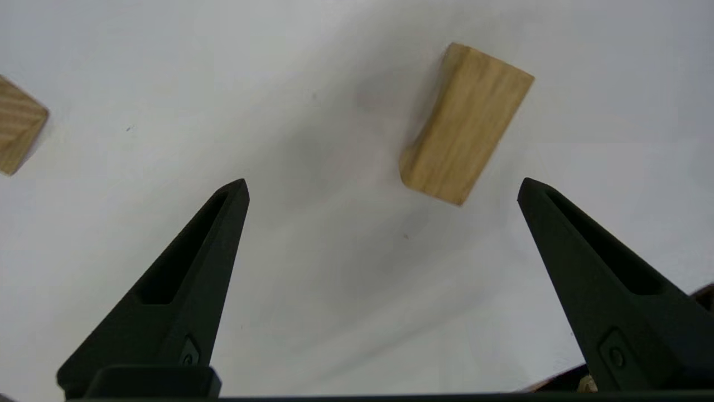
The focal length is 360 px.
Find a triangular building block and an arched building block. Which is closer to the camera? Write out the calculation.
Triangular building block: at (18, 133), depth ≈ 17.0 cm
Arched building block: at (464, 125), depth ≈ 14.2 cm
Compare the depths: 14.2 < 17.0
Closer: arched building block
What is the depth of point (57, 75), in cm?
16.6
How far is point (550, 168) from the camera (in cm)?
18.4
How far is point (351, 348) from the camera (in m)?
0.247
